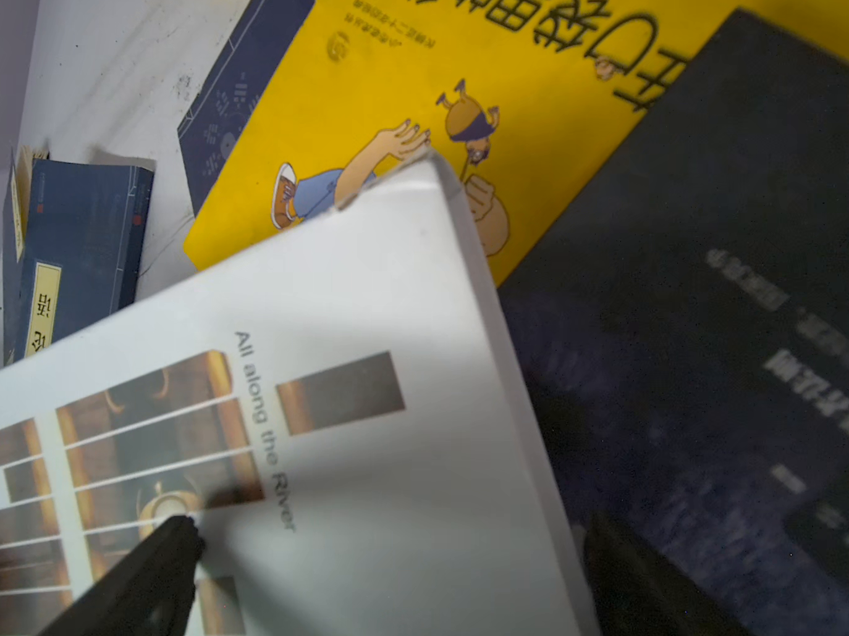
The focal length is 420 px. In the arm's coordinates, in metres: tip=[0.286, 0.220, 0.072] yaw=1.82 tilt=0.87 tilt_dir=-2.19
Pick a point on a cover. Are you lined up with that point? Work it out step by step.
Cover: pixel (744, 305)
Going straight down, the gripper lands at: (380, 533)
Offset right in the image ≈ 0.070 m
Offset up in the image ≈ 0.046 m
Image right, in the arm's axes = (cos(yaw), sin(yaw)) = (cos(1.82), sin(1.82)) = (-0.247, 0.969)
Image up, in the arm's axes = (-sin(yaw), cos(yaw)) = (-0.969, -0.247)
Move = offset right · image right + offset up · image up = 0.070 · (-0.247, 0.969) + 0.046 · (-0.969, -0.247) = (-0.062, 0.056) m
New position = tip + move = (0.286, 0.220) + (-0.062, 0.056) = (0.224, 0.276) m
Distance to move = √((-0.062)² + 0.056²) = 0.084 m
Lined up (within 0.02 m)? 0.084 ≥ 0.02, so no
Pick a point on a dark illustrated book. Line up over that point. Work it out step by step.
Dark illustrated book: pixel (89, 202)
Going straight down, the gripper lands at: (380, 533)
Offset right in the image ≈ -0.301 m
Offset up in the image ≈ 0.152 m
Image right, in the arm's axes = (cos(yaw), sin(yaw)) = (cos(1.82), sin(1.82)) = (-0.247, 0.969)
Image up, in the arm's axes = (-sin(yaw), cos(yaw)) = (-0.969, -0.247)
Move = offset right · image right + offset up · image up = -0.301 · (-0.247, 0.969) + 0.152 · (-0.969, -0.247) = (-0.073, -0.329) m
New position = tip + move = (0.286, 0.220) + (-0.073, -0.329) = (0.213, -0.109) m
Distance to move = √((-0.073)² + (-0.329)²) = 0.337 m
Lined up before moving (within 0.02 m)? 0.337 ≥ 0.02, so no
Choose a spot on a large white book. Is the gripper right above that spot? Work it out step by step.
Large white book: pixel (299, 401)
Going straight down, the gripper lands at: (380, 533)
Offset right in the image ≈ -0.004 m
Offset up in the image ≈ 0.029 m
Image right, in the arm's axes = (cos(yaw), sin(yaw)) = (cos(1.82), sin(1.82)) = (-0.247, 0.969)
Image up, in the arm's axes = (-sin(yaw), cos(yaw)) = (-0.969, -0.247)
Move = offset right · image right + offset up · image up = -0.004 · (-0.247, 0.969) + 0.029 · (-0.969, -0.247) = (-0.027, -0.011) m
New position = tip + move = (0.286, 0.220) + (-0.027, -0.011) = (0.259, 0.209) m
Distance to move = √((-0.027)² + (-0.011)²) = 0.029 m
Lined up (within 0.02 m)? 0.029 ≥ 0.02, so no
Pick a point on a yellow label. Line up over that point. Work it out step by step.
Yellow label: pixel (47, 274)
Going straight down, the gripper lands at: (380, 533)
Offset right in the image ≈ -0.353 m
Offset up in the image ≈ 0.104 m
Image right, in the arm's axes = (cos(yaw), sin(yaw)) = (cos(1.82), sin(1.82)) = (-0.247, 0.969)
Image up, in the arm's axes = (-sin(yaw), cos(yaw)) = (-0.969, -0.247)
Move = offset right · image right + offset up · image up = -0.353 · (-0.247, 0.969) + 0.104 · (-0.969, -0.247) = (-0.014, -0.368) m
New position = tip + move = (0.286, 0.220) + (-0.014, -0.368) = (0.272, -0.148) m
Distance to move = √((-0.014)² + (-0.368)²) = 0.368 m
Lined up before moving (within 0.02 m)? 0.368 ≥ 0.02, so no
